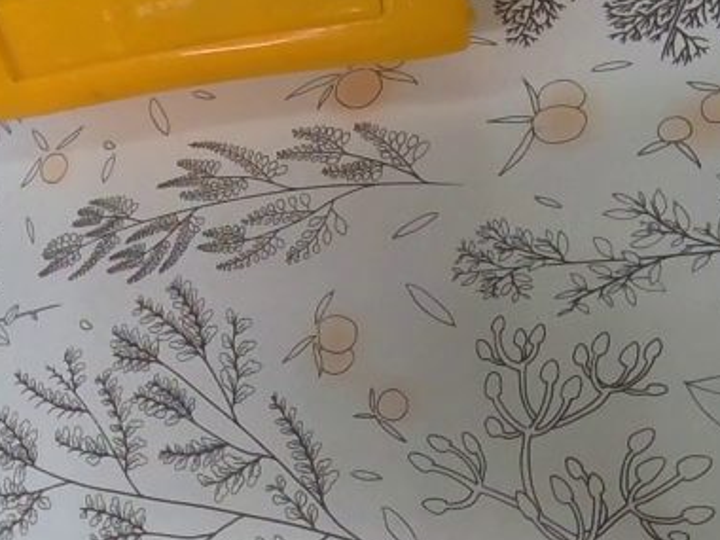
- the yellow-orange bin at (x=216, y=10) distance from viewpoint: 15.2 cm.
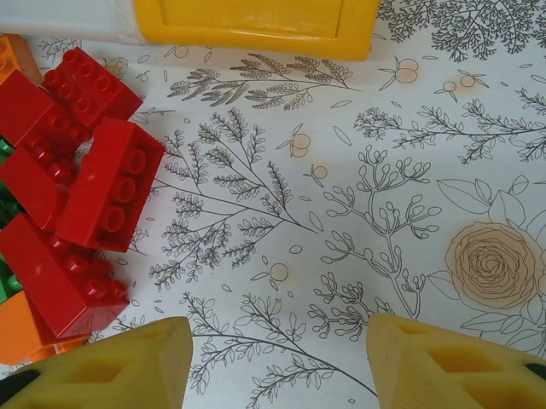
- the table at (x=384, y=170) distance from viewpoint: 16.7 cm.
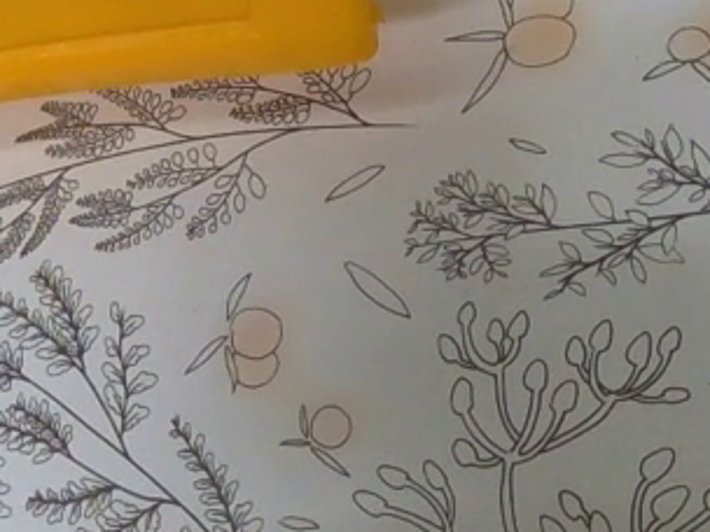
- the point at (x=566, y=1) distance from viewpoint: 14.9 cm.
